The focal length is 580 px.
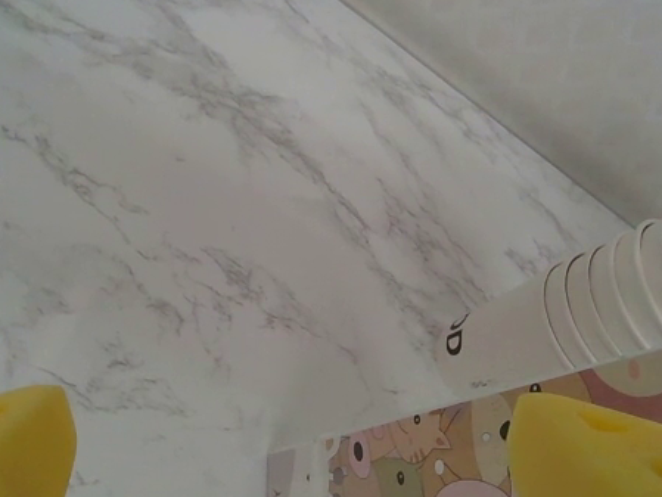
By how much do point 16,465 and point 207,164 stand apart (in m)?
0.339

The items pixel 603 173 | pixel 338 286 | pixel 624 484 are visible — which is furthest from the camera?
pixel 603 173

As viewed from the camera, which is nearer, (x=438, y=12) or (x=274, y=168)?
(x=274, y=168)

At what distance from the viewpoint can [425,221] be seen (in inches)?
20.03

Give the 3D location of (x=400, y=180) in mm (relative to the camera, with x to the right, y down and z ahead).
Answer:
(60, -60, 511)

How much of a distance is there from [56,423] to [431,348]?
1.269 feet

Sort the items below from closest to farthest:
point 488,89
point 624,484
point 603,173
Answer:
point 624,484 < point 488,89 < point 603,173

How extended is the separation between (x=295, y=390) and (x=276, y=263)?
8.7 centimetres

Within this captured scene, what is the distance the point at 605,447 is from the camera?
75 millimetres

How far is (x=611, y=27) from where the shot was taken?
0.567m

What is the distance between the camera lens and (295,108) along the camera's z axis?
0.472 metres

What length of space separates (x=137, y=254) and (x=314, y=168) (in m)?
0.169

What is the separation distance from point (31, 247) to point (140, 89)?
5.63 inches

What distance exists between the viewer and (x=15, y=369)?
27.8 cm

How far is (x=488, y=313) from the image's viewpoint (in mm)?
415

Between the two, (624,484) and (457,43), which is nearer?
(624,484)

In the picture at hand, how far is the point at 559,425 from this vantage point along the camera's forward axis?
0.083m

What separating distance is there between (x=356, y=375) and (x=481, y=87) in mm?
391

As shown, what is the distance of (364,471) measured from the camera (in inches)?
10.38

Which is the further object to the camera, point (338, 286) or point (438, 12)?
point (438, 12)

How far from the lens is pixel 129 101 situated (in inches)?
15.00

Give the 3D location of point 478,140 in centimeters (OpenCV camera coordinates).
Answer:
(15.3, -11.3, 61.2)

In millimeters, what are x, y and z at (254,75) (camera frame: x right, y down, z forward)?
(-62, -139, 459)
